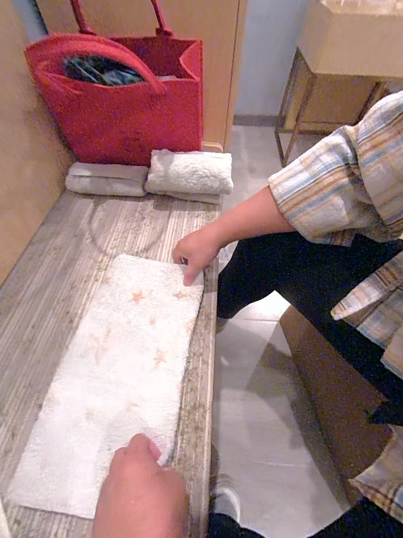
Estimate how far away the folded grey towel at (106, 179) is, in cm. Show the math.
Endpoints: (65, 178), (145, 183)
Actual size: about 18.6 cm
Size in pixels = sqrt((145 - 65)^2 + (183 - 178)^2) = 80 px
Focal length: about 230 px
Depth = focal length * actual size / size in pixels = 230 * 18.6 / 80 = 53.5 cm
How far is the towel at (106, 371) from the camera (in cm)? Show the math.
Endpoints: (169, 262), (68, 515)
Actual size: about 39.4 cm
Size in pixels = sqrt((169 - 68)^2 + (515 - 262)^2) = 272 px
Depth = focal length * actual size / size in pixels = 230 * 39.4 / 272 = 33.3 cm
